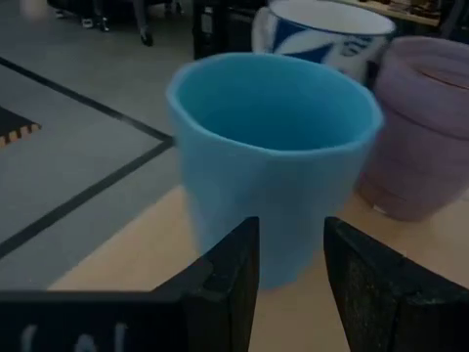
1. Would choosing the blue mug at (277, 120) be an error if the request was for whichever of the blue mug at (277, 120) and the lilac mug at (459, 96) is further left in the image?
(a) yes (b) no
b
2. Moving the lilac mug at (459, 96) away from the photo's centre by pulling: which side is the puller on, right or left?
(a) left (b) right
b
